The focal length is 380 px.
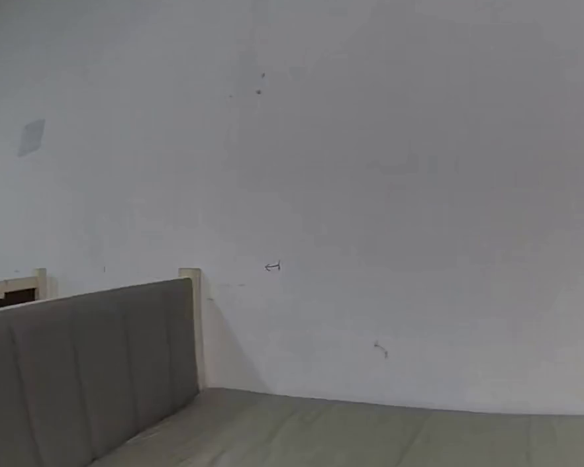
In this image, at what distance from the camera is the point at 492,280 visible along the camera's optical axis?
2.944 feet

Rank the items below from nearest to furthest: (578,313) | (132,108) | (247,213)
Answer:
(578,313)
(247,213)
(132,108)

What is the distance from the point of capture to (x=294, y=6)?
1152 millimetres

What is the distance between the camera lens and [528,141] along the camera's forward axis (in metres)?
0.881

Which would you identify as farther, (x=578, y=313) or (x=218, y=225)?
(x=218, y=225)

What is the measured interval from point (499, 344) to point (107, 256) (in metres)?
1.382

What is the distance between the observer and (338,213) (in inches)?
41.73

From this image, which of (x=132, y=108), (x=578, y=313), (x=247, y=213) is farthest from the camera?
(x=132, y=108)

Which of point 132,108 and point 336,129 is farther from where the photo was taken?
point 132,108

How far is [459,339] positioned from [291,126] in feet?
2.587

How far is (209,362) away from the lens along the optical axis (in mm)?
1194

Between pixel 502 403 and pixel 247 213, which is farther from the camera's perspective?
pixel 247 213

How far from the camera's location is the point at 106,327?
809 mm

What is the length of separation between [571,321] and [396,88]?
0.831 m

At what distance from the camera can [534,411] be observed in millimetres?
823

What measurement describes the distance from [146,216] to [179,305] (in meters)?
0.383

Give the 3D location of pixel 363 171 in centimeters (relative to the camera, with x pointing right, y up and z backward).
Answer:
(19.0, 17.5, -104.1)

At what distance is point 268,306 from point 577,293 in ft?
2.959

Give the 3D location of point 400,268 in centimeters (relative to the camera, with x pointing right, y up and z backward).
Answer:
(29.3, -9.3, -99.0)

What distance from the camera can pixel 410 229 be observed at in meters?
0.985

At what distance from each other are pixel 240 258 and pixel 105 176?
691 mm

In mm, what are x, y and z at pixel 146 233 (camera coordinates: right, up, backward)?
(-516, 20, -1301)

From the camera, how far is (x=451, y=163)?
95.5cm
